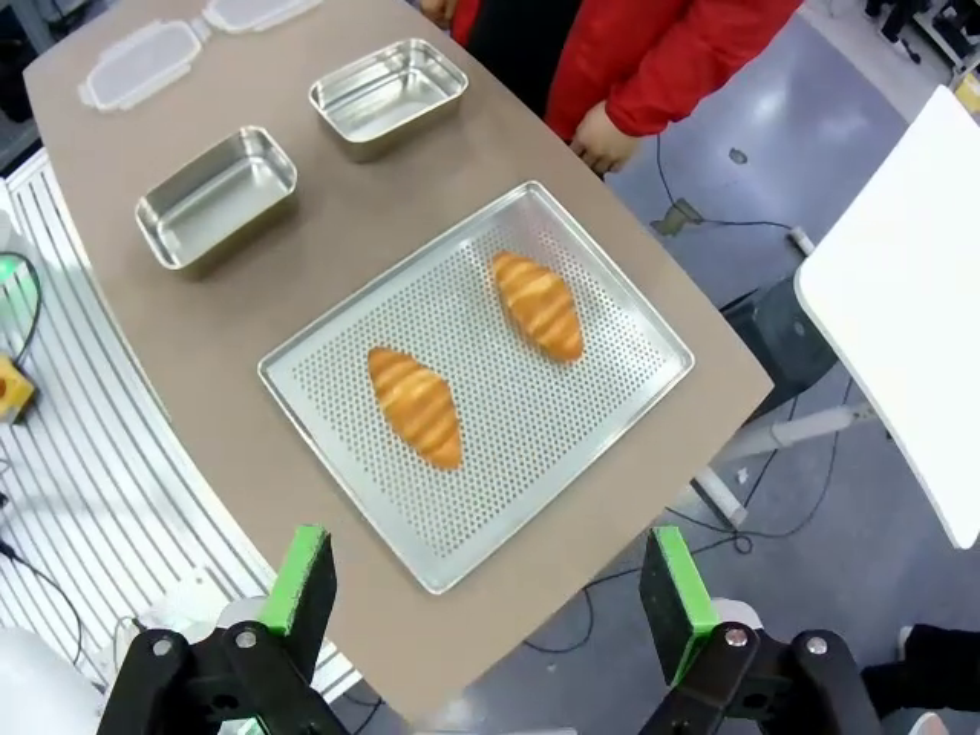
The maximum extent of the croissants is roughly 12.7 cm.
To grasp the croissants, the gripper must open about 6.6 cm.
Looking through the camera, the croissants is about 58.5 cm away.
